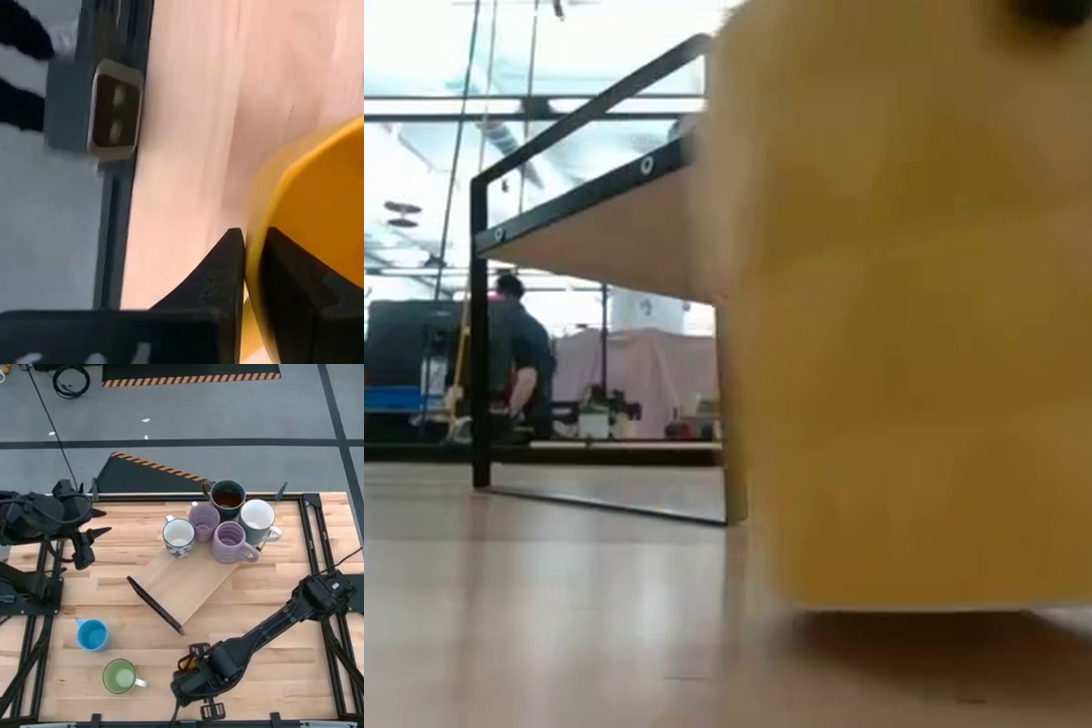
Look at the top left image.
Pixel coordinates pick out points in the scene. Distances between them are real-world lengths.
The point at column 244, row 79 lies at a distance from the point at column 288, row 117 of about 3.2 cm.
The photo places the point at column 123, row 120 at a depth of 17.2 cm.
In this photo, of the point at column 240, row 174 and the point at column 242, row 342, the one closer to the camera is the point at column 242, row 342.
